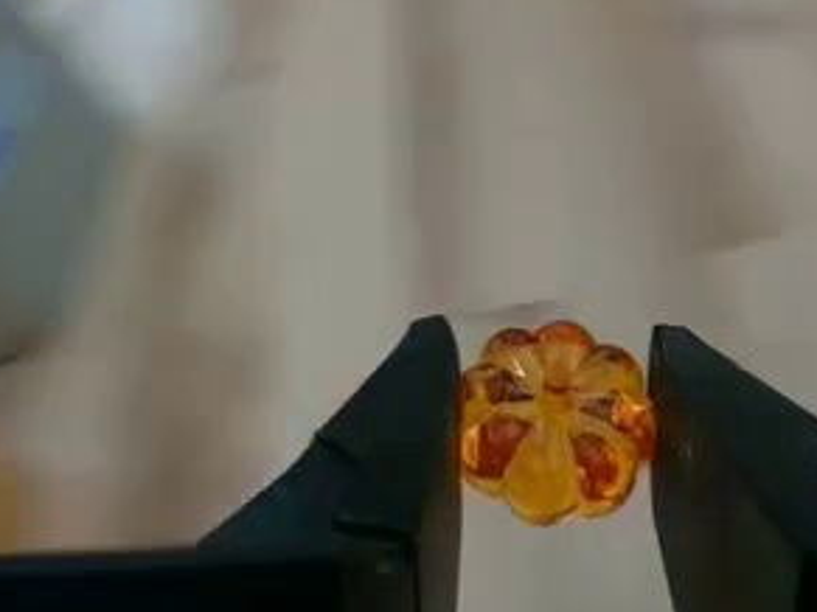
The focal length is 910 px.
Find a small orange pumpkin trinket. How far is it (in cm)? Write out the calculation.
Pixel: (557, 411)
Endpoints: (558, 324), (558, 520)
Apparent span = 520 - 324 = 196 px
Physical span: about 2.1 cm
Depth = focal length * physical span / apparent span = 910 * 2.1 / 196 = 9.8 cm
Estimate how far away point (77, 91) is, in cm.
34.8
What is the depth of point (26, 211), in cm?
31.3
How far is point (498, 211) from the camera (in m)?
0.275
